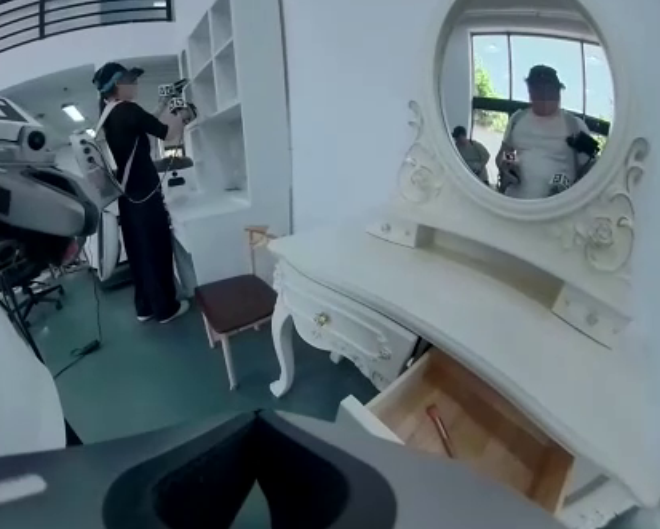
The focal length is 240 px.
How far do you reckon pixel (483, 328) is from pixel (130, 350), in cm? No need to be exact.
172 cm.
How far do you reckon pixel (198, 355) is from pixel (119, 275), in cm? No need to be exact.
146 cm.
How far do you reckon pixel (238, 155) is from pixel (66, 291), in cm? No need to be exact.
233 cm.
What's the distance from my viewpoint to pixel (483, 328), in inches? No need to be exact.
17 in.
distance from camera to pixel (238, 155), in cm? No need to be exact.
169 cm.
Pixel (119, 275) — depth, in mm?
1754 mm.
